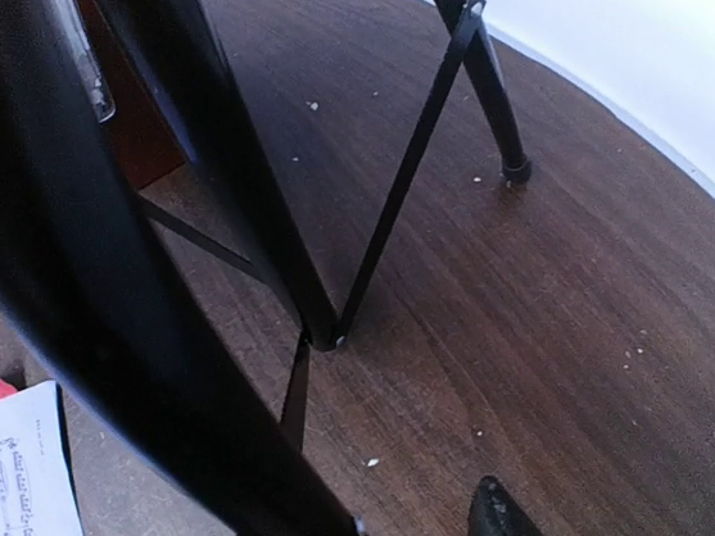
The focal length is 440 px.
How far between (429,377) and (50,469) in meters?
0.241

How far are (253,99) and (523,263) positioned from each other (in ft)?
0.808

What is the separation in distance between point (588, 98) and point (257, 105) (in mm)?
265

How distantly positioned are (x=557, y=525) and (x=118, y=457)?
0.237m

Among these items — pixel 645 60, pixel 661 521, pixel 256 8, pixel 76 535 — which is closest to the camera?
pixel 661 521

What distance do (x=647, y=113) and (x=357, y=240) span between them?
0.250m

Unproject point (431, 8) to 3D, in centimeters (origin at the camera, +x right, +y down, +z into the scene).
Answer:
(7.1, -25.7, 37.4)

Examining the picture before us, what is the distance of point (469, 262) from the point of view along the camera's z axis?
0.785ft

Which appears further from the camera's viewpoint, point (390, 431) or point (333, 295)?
point (333, 295)

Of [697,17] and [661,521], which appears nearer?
[661,521]

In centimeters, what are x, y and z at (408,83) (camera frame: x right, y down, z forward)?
(3.9, -14.4, 31.7)

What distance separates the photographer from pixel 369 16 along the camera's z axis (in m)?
0.377

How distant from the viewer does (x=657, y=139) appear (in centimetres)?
26.6

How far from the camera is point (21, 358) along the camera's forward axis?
248 millimetres

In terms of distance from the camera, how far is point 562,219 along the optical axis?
244mm

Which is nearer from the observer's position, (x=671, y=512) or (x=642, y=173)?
(x=671, y=512)

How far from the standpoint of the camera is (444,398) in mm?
206

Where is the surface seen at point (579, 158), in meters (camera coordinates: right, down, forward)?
(0.151, -0.075, 0.264)

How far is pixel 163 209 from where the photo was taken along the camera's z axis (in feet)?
0.948

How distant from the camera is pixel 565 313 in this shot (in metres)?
0.217

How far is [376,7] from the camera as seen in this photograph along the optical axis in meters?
0.385

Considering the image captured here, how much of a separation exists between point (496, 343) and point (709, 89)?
9.31 inches

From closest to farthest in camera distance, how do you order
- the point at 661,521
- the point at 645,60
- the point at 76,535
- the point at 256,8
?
the point at 661,521 < the point at 76,535 < the point at 645,60 < the point at 256,8
